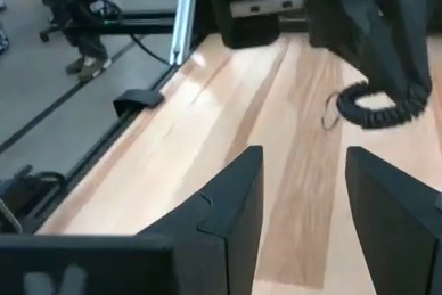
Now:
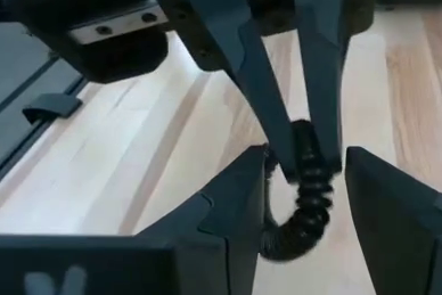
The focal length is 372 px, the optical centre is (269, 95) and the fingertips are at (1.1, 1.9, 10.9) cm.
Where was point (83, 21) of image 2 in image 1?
[243, 1]
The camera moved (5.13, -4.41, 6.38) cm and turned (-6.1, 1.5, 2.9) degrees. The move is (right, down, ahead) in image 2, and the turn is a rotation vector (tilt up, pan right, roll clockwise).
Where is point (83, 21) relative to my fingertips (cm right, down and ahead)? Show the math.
In image 1: (243, 1)
Lens distortion: small
Corrected for the turn = (243, 1) rotated by (6.1, -1.5, -2.9) degrees = (226, -41)
Disparity in x = 226 - 83 = 143 px
Pixels from centre = 226 - 269 = -43 px
Depth = (focal length * move right - pixels from centre * move ahead) / disparity = (372 * 5.13 - (-43) * 6.38) / 143 = (1908.36 - (-274.34)) / 143 = 2182.7 / 143 = 15.3 cm
Right of the camera = (x - centre x) * depth / focal length = (83 - 269) * 15.3 / 372 = -7.7 cm
Down from the camera = (y - centre y) * depth / focal length = (21 - 95) * 15.3 / 372 = -3.0 cm
Offset = (right, down, depth) - fingertips = (-7.7, -3.0, 15.3) - (1.1, 1.9, 10.9) = (-8.8, -4.9, 4.4) cm
Is that point where the fingertips would close? no
